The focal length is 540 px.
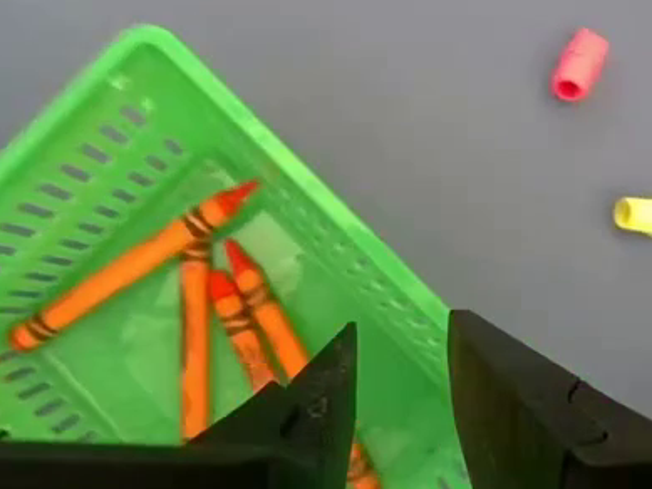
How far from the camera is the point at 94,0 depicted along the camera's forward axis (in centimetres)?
18.4

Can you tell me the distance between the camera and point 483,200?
0.582ft

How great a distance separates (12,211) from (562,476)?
132 millimetres

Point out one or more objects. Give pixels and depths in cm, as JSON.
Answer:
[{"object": "green tray", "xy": [0, 253], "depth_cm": 14.3}]

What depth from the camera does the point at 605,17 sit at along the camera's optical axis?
177mm

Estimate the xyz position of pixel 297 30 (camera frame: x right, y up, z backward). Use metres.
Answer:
(-0.009, 0.071, -0.181)

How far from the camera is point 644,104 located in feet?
0.577

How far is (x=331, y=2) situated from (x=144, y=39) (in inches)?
3.14

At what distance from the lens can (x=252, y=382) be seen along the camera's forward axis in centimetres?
17.3

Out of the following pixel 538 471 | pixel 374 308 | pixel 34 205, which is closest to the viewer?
pixel 538 471

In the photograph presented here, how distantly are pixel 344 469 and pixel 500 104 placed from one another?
0.449 ft

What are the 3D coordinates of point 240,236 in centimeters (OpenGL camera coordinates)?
(-2.8, 0.2, -17.7)

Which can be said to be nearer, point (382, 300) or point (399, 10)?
point (382, 300)

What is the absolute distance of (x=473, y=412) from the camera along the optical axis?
87 mm

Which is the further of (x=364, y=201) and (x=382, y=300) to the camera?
(x=364, y=201)

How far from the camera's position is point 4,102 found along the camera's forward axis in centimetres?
18.5

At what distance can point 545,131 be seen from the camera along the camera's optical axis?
0.580 feet

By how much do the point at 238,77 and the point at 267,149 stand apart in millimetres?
72
